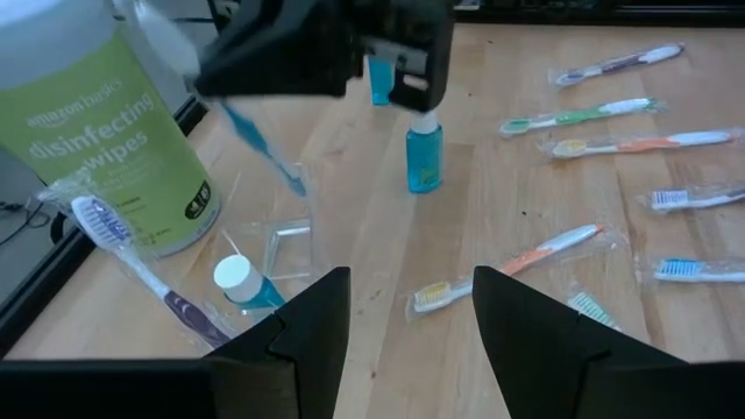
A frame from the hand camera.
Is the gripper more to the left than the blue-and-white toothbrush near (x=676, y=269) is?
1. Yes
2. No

1.

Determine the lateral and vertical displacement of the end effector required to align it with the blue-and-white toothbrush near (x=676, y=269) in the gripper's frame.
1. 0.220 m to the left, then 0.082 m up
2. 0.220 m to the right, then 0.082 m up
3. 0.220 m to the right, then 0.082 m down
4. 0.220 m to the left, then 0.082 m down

3.

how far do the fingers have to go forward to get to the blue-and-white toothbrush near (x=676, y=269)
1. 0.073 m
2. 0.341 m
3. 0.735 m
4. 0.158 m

4.

